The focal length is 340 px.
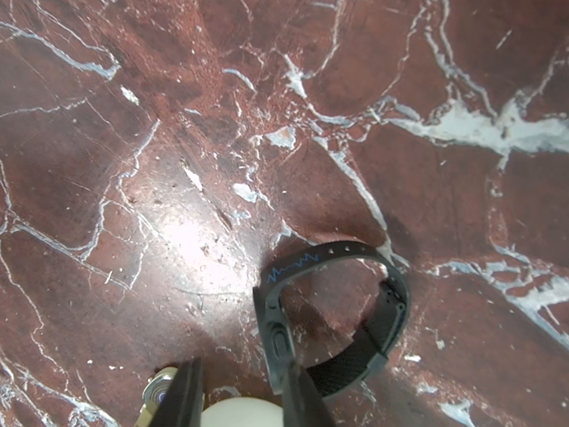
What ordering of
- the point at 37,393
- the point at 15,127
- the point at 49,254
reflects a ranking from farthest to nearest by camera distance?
1. the point at 37,393
2. the point at 49,254
3. the point at 15,127

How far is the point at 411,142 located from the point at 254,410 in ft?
0.501

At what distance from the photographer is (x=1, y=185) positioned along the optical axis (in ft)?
0.579

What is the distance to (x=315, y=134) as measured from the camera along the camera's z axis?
0.524 ft

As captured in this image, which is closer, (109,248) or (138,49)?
(138,49)

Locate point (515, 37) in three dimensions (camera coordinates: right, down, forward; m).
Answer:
(0.090, -0.066, 0.144)

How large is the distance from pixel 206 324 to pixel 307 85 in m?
0.132

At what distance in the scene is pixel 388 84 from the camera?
15.2cm

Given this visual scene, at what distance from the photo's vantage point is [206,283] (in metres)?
0.187

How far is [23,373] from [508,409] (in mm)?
289

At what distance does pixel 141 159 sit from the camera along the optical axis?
0.167m

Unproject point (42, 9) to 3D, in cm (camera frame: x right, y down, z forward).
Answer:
(-12.0, -9.4, 14.6)

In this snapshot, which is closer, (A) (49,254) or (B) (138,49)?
(B) (138,49)

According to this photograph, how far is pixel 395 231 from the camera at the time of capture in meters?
0.172

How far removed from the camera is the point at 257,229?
17.6 centimetres

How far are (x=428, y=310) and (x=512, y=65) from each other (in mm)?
108

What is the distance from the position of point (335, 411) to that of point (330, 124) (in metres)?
0.150

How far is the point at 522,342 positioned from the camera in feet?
0.611

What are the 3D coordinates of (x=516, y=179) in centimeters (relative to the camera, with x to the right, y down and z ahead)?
(9.8, -1.5, 16.2)

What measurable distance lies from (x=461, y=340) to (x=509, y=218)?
0.062 m

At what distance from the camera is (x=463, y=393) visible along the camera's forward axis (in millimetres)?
198

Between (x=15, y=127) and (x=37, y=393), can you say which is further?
(x=37, y=393)

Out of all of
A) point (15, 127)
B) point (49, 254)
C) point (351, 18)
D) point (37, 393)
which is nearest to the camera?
point (351, 18)
